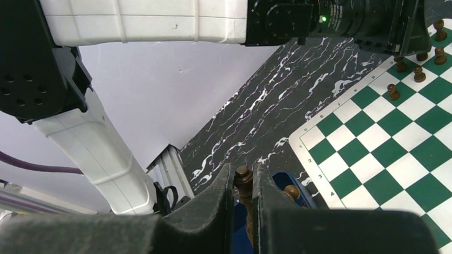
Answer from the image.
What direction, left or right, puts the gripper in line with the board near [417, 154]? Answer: I'm going with right.
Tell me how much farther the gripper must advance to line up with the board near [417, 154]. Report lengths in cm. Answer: 12.5 centimeters ahead.
